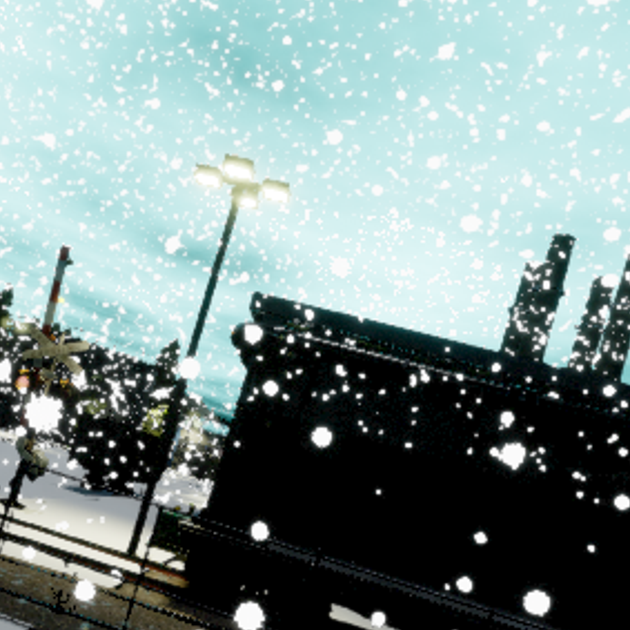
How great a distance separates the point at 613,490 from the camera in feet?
88.3

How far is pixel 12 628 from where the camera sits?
7.95 metres

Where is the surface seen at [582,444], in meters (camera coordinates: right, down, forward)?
(10.66, 5.70, 31.43)

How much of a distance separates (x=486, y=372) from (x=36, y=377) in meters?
20.1

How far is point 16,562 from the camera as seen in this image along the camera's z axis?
11.2m

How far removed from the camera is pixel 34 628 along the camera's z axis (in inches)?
322

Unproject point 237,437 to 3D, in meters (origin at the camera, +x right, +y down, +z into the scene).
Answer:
(-1.61, 2.54, 14.09)

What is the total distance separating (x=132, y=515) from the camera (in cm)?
2559

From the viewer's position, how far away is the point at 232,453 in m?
14.0

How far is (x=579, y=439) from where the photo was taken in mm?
31495

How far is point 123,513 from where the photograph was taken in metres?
25.4

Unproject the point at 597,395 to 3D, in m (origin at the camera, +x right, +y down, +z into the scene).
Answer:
(11.09, 3.67, 31.45)

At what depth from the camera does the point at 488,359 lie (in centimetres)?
3173
